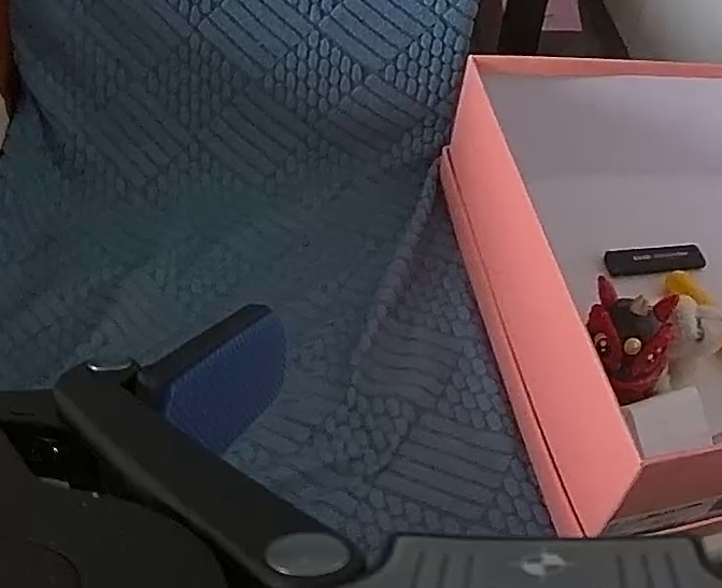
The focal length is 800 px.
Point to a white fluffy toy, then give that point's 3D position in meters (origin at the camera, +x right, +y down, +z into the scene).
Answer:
(701, 324), at (0.213, 0.024, 0.484)

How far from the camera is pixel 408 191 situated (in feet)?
2.047

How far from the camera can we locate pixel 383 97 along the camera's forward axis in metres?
0.612

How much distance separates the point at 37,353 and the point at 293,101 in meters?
0.272

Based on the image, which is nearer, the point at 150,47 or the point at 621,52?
the point at 150,47

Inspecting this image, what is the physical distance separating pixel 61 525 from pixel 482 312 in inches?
19.27

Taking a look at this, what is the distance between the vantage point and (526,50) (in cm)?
59.6

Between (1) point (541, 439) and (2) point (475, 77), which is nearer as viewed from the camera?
(1) point (541, 439)

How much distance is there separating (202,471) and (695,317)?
1.509ft

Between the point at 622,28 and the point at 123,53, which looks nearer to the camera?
the point at 123,53

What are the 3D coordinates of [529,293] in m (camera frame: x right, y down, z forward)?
(0.096, 0.000, 0.458)

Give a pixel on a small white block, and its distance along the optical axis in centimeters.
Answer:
(674, 416), 44.9 centimeters

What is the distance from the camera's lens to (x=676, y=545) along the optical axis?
6.4cm

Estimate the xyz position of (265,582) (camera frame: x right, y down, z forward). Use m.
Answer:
(-0.009, 0.025, 0.067)

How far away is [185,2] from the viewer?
0.546 meters

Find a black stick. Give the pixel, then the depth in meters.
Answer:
[654,257], 0.585 meters

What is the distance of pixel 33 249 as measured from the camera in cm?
53.8

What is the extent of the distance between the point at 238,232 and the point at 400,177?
13.8cm

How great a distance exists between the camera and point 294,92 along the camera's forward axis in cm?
60.4

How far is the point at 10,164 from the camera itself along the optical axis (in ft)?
1.794

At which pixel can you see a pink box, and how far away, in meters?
(539, 303), 0.443 meters
